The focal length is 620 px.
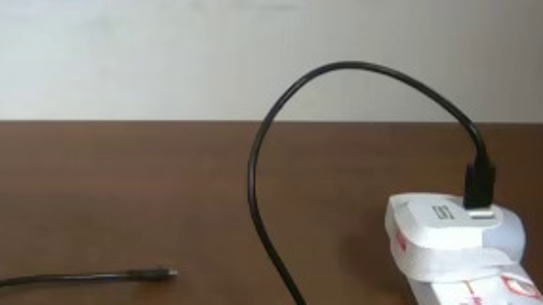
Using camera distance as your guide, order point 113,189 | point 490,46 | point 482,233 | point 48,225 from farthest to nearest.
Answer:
point 490,46, point 113,189, point 48,225, point 482,233

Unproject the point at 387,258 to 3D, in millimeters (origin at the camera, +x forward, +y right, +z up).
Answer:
(435, 78, -73)

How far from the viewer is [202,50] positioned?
23.46 inches

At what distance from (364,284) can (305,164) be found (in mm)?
167

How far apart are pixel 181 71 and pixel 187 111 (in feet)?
0.138

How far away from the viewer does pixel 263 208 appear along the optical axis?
481mm

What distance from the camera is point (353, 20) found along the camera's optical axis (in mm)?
602

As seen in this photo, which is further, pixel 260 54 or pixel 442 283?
pixel 260 54

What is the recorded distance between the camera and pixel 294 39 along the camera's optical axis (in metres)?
0.603

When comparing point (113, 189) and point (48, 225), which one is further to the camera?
point (113, 189)

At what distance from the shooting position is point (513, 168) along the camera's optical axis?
57.5cm

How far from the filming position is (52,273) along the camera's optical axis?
388 millimetres

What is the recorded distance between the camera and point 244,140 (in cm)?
59.0

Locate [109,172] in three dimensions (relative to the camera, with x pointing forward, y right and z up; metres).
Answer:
(0.518, -0.140, -0.017)

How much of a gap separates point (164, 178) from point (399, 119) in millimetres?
262

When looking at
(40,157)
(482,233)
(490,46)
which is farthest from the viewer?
(490,46)

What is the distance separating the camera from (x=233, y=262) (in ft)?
1.364

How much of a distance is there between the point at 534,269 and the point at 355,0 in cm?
28.6

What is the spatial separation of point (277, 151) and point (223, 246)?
6.35 inches

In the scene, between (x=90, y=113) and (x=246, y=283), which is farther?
(x=90, y=113)

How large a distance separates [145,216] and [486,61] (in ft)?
1.221

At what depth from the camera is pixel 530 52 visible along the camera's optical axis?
2.092 ft

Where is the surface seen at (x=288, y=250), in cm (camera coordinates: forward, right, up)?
(43.5, 1.1, -6.9)
